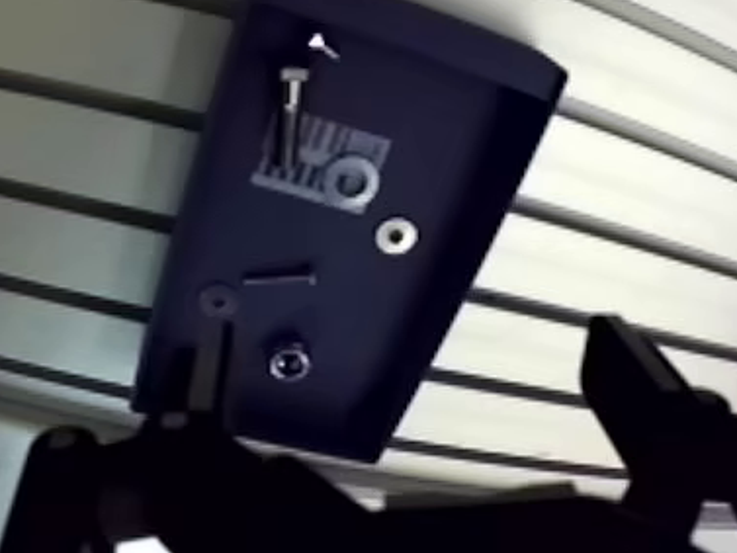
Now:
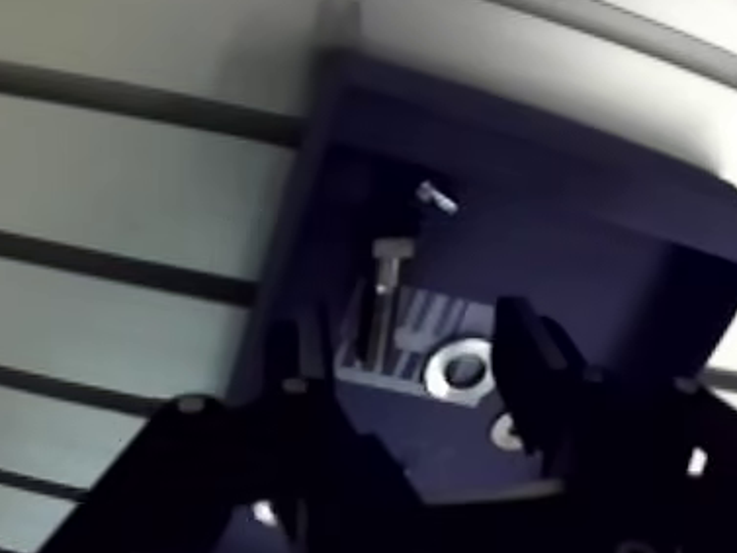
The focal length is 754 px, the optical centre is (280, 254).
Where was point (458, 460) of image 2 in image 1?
[348, 261]
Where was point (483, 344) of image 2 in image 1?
[364, 161]
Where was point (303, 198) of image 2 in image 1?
[238, 37]
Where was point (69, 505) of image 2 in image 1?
[67, 309]
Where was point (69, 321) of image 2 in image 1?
[75, 144]
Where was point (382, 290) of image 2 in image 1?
[288, 108]
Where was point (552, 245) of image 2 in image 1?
[411, 91]
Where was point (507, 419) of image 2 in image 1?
[388, 229]
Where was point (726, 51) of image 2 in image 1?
out of view
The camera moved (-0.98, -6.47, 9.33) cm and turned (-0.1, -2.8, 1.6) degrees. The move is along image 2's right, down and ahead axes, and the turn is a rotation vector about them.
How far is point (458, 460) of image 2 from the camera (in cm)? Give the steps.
Same point in image 1: (348, 261)
Lens distortion: too large to triangulate
Depth by eye: about 23.5 cm
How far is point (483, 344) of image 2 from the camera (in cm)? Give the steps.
Same point in image 1: (364, 161)
Lens distortion: small
Without the rotation = (364, 161) rotated by (0.1, 2.8, -1.6) degrees = (399, 156)
Disparity in y = 156 - 344 = -188 px
Pixels from centre = 156 - 254 = -98 px
Depth = (focal length * move down - pixels from centre * move ahead) / disparity = (754 * (-6.47) - (-98) * 9.33) / (-188) = (-4878.38 - (-914.34)) / (-188) = -3964.04 / (-188) = 21.1 cm
